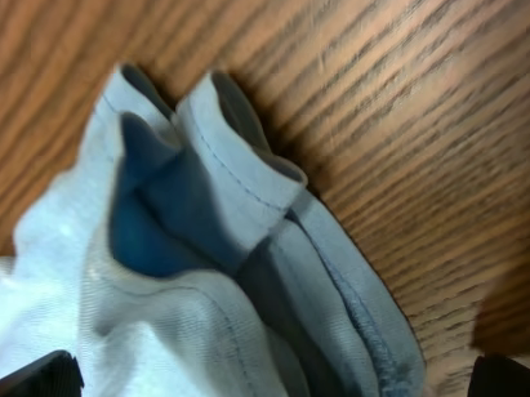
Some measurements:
### Does the hand have to go higher or lower in its camera image to point at the cloth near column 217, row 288?
Move up in the image.

### does the gripper need to shift left to line up with the cloth
Yes or no?
yes

### If the hand keeps moving straight where it points, how far until the fingertips are level with the cloth, in centimetres?
Looks like 1.1 centimeters.

